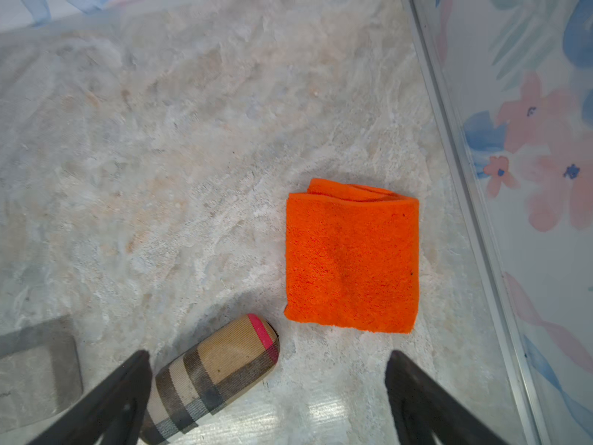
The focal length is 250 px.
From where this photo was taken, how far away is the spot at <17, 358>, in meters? About 0.235 m from the camera.
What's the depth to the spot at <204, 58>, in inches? 13.0 in from the camera.
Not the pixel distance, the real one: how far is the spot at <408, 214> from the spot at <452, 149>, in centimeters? I'd say 12.7 cm.
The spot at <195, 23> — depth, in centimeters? Depth: 33.8 cm.
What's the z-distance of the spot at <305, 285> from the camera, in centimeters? The spot at <305, 285> sits about 25.9 cm away.
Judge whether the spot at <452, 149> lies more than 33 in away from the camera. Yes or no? no
